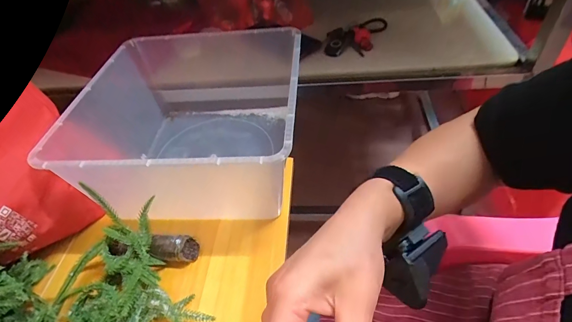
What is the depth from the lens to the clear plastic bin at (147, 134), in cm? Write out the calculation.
Opposite edges: (30, 151), (292, 149)
Actual size across the view ≈ 39.3 cm
Size in the image = √((292 − 30)² + (151 − 149)²) = 262 px
Focal length ≈ 330 px
Distance = focal length × actual size ÷ size in the image = 330 × 39.3 ÷ 262 = 49.5 cm
